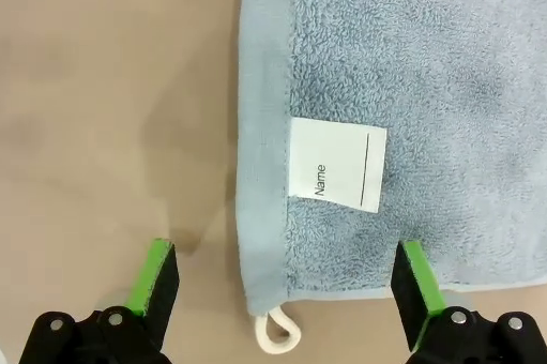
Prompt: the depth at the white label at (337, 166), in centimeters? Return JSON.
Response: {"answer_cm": 14}

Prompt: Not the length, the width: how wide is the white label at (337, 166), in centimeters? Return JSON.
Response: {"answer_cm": 3}

